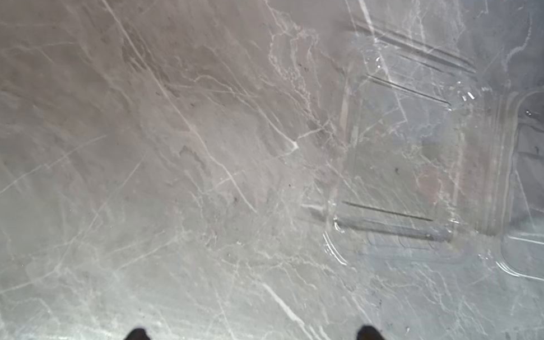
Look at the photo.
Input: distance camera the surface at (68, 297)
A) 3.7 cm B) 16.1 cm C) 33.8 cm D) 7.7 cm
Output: B
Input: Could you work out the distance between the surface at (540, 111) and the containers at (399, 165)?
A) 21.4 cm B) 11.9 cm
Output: B
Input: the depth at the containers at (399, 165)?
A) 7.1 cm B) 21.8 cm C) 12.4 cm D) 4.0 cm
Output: B
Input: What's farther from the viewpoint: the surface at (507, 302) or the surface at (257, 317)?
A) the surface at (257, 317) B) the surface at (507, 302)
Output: B
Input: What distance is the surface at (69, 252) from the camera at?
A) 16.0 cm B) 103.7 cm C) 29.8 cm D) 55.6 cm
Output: A
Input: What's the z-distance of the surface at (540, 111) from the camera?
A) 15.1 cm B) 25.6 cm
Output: B
